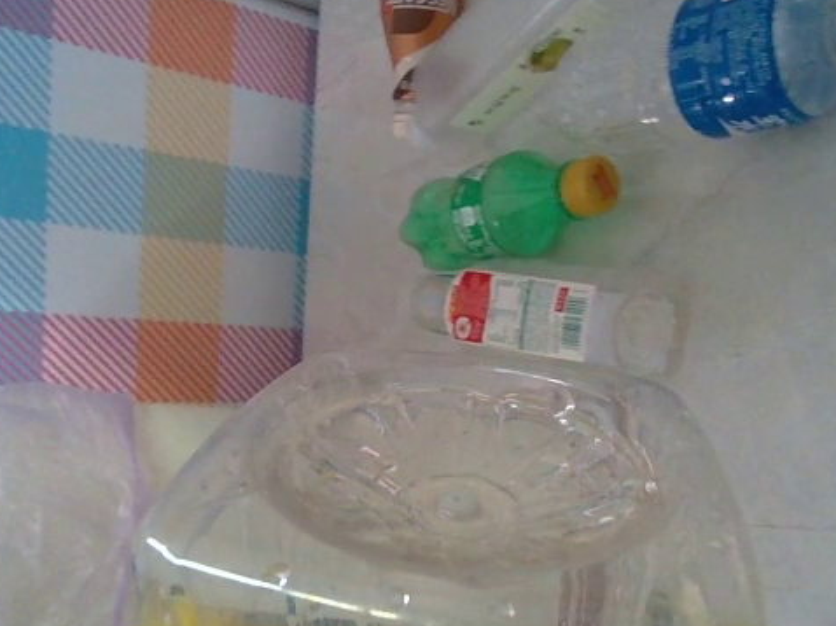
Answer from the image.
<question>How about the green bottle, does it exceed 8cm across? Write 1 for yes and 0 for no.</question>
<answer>0</answer>
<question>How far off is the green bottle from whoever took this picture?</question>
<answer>Approximately 38.5cm</answer>
